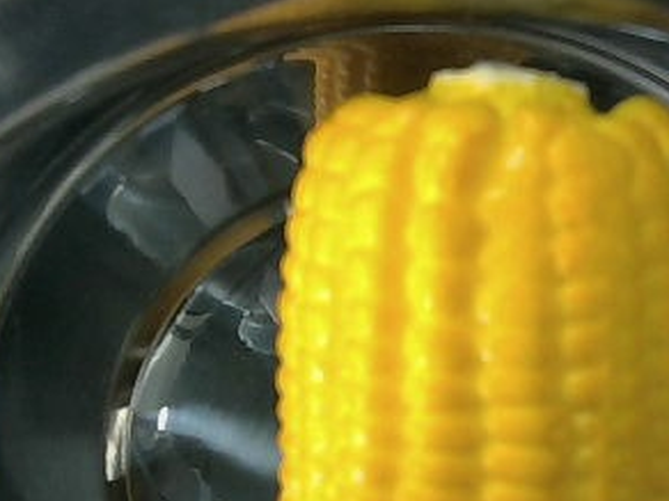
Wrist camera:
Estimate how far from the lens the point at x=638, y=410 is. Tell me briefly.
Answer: Around 11.0cm.
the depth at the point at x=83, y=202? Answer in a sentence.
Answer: It's 18.7cm away.
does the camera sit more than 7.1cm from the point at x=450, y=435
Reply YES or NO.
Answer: YES
